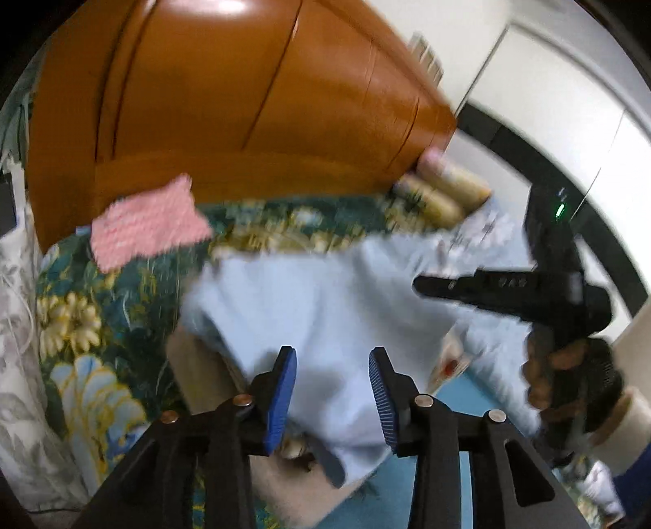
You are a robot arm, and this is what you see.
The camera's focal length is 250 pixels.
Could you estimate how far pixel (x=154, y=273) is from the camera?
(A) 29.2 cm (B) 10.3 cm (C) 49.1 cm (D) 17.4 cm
A

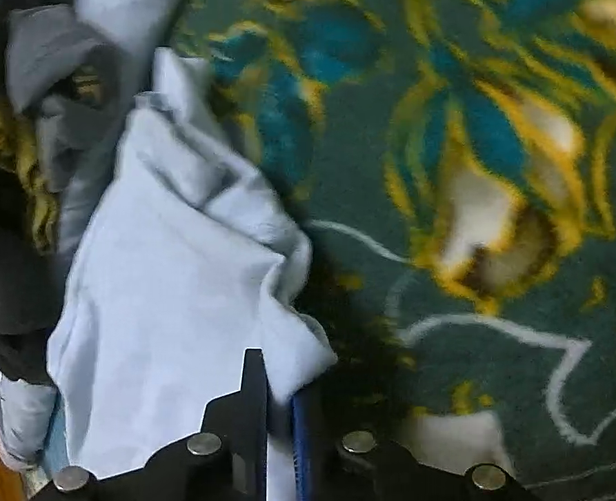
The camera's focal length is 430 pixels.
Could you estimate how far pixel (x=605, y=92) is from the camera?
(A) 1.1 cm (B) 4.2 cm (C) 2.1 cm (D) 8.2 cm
D

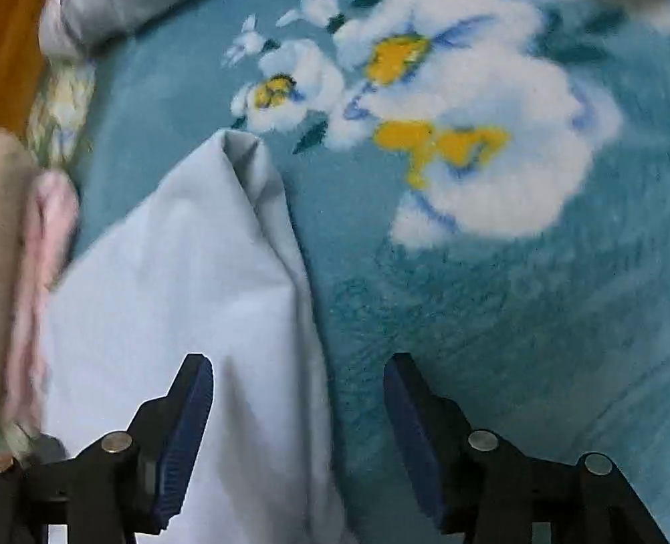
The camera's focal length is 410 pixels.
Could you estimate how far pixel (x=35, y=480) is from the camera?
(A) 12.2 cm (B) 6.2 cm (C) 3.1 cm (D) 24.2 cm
B

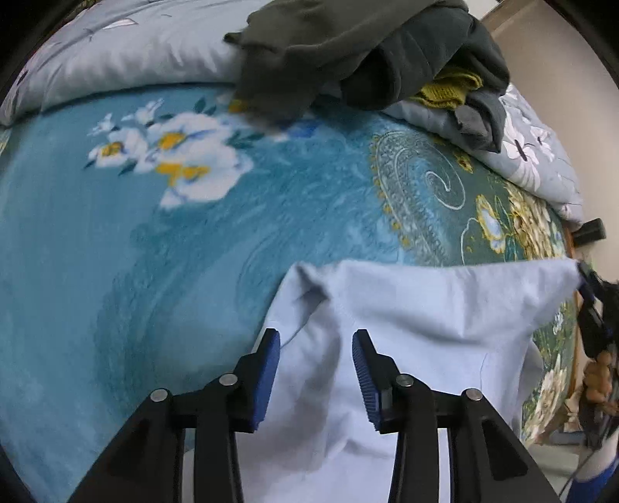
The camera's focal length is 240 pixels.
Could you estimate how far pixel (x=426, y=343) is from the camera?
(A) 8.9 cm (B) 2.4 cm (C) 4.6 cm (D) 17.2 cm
D

